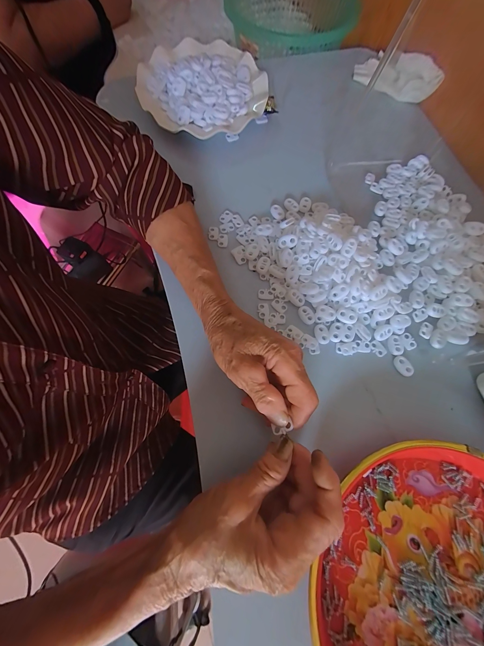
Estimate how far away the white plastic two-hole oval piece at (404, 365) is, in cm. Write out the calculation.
Edges: (395, 356), (411, 376)
Actual size ≈ 2.7 cm
Apparent size = √((411 − 395)² + (376 − 356)²) = 26 px
Focal length ≈ 240 px
Depth = focal length × actual size / apparent size = 240 × 2.7 / 26 = 24.9 cm
